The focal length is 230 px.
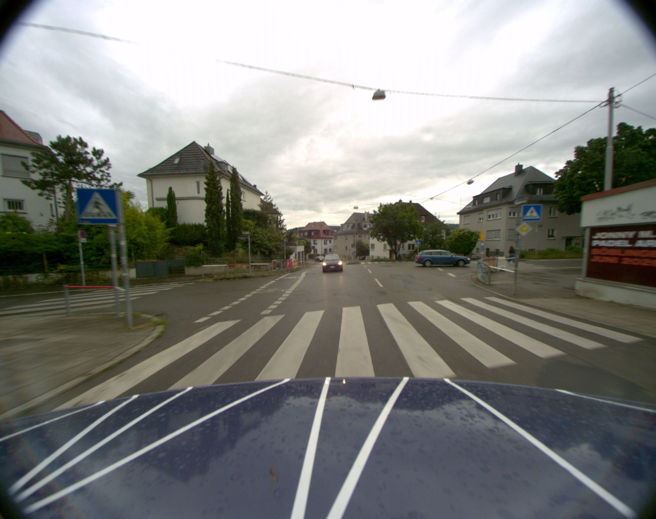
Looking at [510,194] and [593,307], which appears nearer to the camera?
[593,307]

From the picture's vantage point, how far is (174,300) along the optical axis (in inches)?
384

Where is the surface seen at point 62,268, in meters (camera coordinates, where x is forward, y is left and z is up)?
(13.38, 15.49, -0.36)

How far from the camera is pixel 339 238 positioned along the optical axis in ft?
231

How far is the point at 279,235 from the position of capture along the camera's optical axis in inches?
876

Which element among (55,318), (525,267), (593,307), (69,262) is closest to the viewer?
(593,307)

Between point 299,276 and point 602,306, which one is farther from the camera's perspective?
point 299,276

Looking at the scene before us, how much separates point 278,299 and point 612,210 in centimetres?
1150

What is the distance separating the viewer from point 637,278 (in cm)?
668

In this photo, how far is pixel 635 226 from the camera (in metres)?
8.00

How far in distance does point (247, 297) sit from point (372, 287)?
18.2 feet

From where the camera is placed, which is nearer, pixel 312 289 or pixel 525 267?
pixel 312 289

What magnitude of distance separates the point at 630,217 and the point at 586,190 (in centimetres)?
2782

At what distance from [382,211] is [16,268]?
124ft

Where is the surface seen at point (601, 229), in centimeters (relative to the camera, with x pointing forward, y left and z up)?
(762, -900, 107)

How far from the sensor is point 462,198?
44.8 meters

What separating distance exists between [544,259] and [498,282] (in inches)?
605

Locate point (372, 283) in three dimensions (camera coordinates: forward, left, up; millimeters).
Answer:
(11829, -2226, -1096)

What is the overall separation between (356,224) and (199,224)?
161 ft

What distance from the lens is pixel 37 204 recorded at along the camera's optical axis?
1624cm

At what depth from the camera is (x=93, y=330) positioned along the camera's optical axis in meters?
5.75

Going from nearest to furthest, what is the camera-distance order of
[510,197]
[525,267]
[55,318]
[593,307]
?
[593,307], [55,318], [525,267], [510,197]

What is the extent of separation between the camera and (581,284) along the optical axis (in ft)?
26.9
